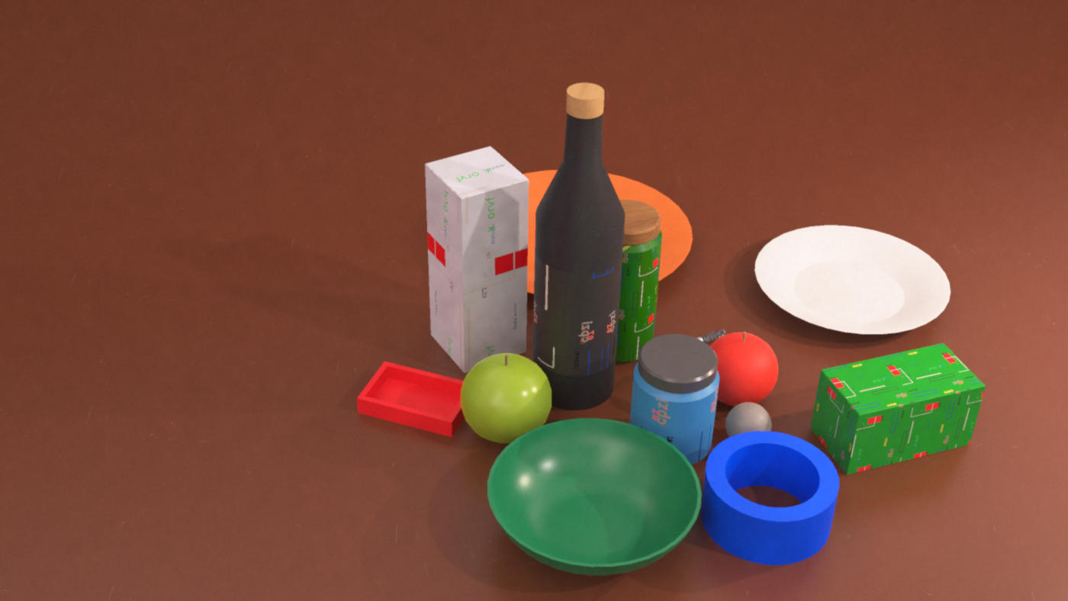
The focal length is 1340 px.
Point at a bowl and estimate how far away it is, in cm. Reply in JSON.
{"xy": [593, 496], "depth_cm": 112.2}
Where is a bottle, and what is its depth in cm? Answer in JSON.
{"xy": [579, 264], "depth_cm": 112.5}
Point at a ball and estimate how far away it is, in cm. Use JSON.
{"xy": [747, 419], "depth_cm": 115.6}
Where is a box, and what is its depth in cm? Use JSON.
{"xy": [477, 255], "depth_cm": 119.1}
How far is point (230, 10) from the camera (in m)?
1.93
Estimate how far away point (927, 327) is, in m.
1.33
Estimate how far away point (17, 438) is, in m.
1.18
